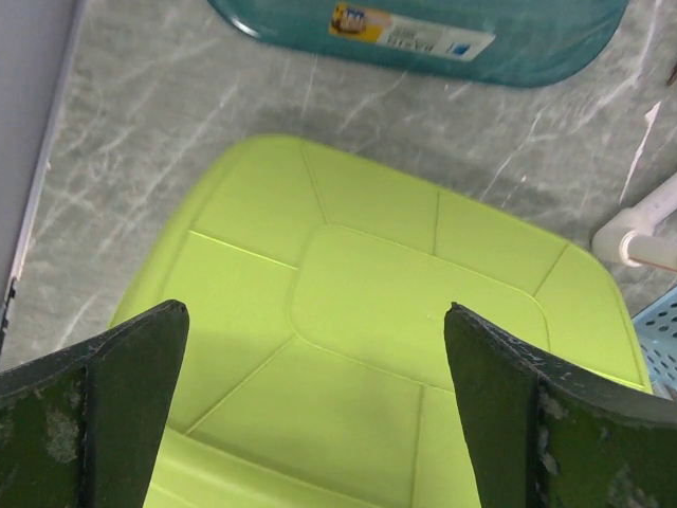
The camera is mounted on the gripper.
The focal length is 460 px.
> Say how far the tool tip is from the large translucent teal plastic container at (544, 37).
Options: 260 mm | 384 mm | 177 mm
384 mm
